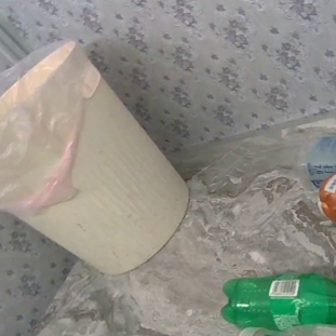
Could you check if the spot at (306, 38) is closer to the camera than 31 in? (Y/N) Y.
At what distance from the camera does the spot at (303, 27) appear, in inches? Depth: 23.4 in.
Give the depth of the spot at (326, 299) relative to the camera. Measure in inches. Somewhere near 14.3 in.
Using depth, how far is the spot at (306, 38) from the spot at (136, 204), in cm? About 34.6 cm apart.
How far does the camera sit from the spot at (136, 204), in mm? Roughly 641 mm from the viewpoint.
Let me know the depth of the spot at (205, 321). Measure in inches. The spot at (205, 321) sits about 20.0 in away.
